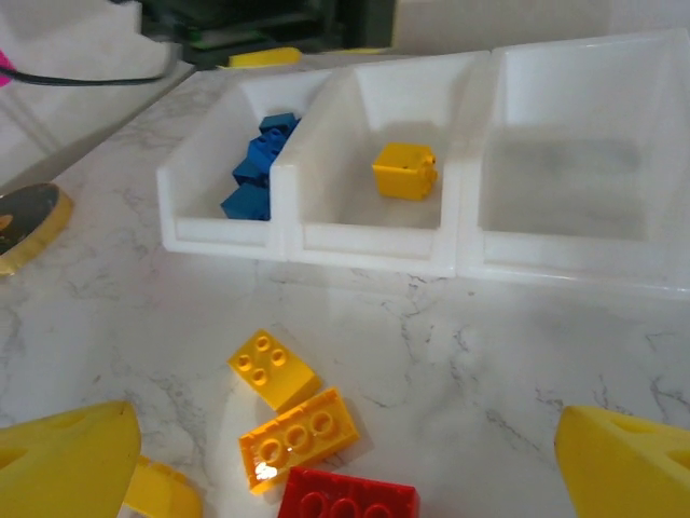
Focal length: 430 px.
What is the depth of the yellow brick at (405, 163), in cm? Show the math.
Physical span ≈ 4.3 cm
Edge pixels: (403, 198), (407, 144)
Span in pixels = √((407 − 403)² + (198 − 144)²) = 54 px
Depth = focal length × physical span ÷ span in pixels = 430 × 4.3 ÷ 54 = 34.2 cm
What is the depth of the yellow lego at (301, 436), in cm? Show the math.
Physical span ≈ 6.4 cm
Edge pixels: (245, 468), (348, 411)
Span in pixels = √((348 − 245)² + (468 − 411)²) = 118 px
Depth = focal length × physical span ÷ span in pixels = 430 × 6.4 ÷ 118 = 23.3 cm
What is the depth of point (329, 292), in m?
0.313
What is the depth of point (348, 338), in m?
0.283
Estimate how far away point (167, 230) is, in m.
0.350
